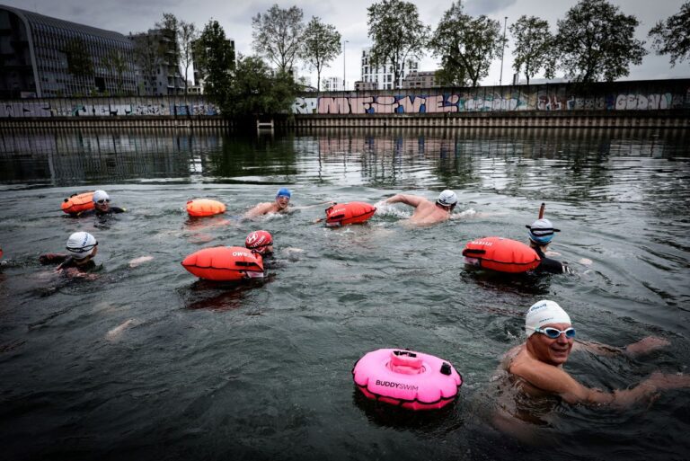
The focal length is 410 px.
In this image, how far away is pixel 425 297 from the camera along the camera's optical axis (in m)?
6.48

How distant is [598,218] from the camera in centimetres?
1096

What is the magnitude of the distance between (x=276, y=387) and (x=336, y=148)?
28.7m

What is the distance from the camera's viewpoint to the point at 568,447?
3.67 meters

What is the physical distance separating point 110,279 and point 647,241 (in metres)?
11.0

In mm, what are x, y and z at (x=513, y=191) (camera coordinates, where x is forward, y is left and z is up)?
(14703, -6075, 1393)

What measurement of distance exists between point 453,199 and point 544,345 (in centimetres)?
662

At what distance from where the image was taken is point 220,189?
15938 mm

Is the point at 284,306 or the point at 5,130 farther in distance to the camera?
the point at 5,130

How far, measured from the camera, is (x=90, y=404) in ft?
13.6

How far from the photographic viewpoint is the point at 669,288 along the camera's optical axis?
6.70 meters

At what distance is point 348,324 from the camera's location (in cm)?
565

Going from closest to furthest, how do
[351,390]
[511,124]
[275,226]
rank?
[351,390] < [275,226] < [511,124]

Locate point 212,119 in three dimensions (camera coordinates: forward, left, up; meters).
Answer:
(61.19, 19.89, 16.58)

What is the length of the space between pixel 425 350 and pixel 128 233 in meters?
8.24

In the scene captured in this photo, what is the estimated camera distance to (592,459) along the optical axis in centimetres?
354

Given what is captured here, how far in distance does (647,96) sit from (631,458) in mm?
57250

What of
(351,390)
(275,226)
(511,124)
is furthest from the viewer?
(511,124)

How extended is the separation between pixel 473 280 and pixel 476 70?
58152 mm

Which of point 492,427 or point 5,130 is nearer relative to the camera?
point 492,427

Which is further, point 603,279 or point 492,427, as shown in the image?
point 603,279

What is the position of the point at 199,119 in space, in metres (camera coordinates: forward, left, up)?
(61.44, 22.00, 16.65)

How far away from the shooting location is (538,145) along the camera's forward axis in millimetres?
32000
